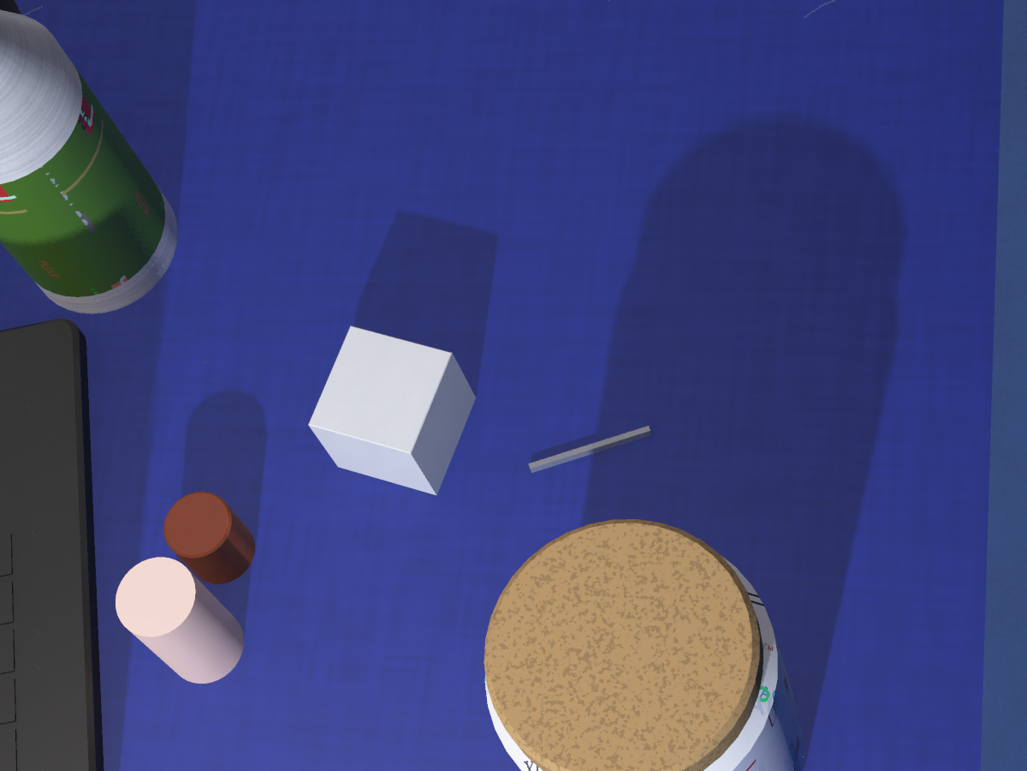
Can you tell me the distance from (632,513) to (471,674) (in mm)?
81

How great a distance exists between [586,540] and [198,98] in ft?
1.081

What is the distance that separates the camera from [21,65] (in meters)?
0.779

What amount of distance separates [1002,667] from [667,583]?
0.214m

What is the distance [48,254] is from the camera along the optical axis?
84.9 cm

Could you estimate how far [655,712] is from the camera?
658mm

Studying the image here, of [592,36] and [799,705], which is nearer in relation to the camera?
[799,705]

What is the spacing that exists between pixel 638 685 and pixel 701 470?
0.544ft

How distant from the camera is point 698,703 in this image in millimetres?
657

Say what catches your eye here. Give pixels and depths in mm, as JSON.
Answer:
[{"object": "jar", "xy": [638, 659], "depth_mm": 666}]

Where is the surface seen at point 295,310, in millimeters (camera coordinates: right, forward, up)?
(-84, 876, 29)

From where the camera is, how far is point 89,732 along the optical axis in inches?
31.83

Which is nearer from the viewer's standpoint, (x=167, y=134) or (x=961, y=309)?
(x=961, y=309)

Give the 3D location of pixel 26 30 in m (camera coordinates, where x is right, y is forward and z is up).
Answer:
(-0.170, 0.789, 0.124)

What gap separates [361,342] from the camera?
2.684ft

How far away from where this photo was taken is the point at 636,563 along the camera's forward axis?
2.226ft

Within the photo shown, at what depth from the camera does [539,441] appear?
83.3 cm

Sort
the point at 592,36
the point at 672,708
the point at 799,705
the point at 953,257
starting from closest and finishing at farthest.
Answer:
the point at 672,708, the point at 799,705, the point at 953,257, the point at 592,36
